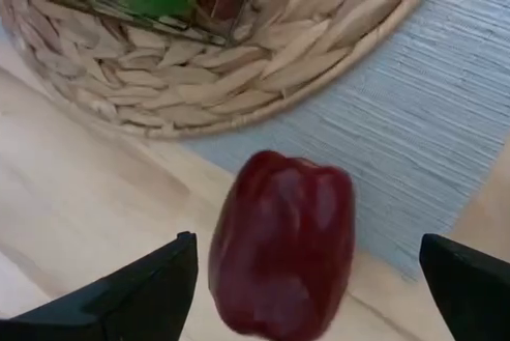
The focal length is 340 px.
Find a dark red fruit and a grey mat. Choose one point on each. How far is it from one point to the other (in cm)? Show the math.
Dark red fruit: pixel (283, 247), depth ≈ 13.4 cm
Grey mat: pixel (451, 114), depth ≈ 16.5 cm
Gap across the image ≈ 10.2 cm
Depth gap = 16.5 − 13.4 = 3.1 cm
Distance = √(gap across the image² + depth gap²) = √(10.2² + 3.1²) = 10.7 cm
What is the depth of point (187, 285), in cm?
9.5
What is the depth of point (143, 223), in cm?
23.0
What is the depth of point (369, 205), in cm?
17.9
